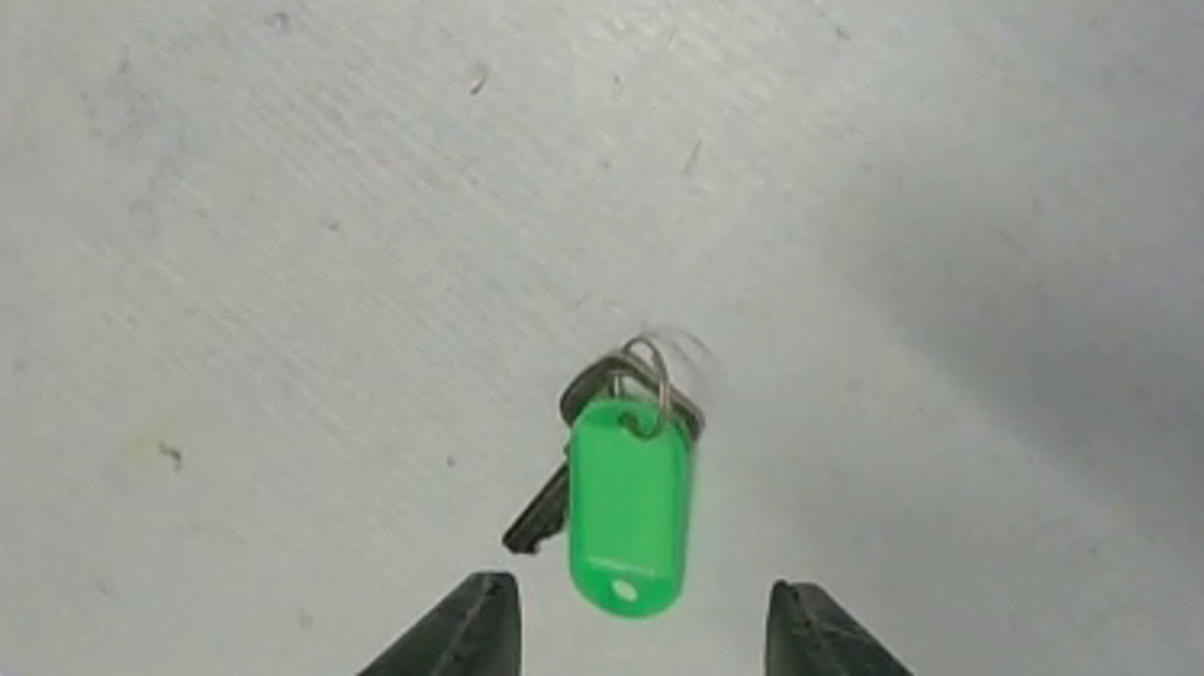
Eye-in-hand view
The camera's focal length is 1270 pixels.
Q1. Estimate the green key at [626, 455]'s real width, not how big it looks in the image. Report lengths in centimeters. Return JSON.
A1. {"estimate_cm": 2.2}

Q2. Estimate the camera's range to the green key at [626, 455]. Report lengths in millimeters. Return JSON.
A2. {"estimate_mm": 230}

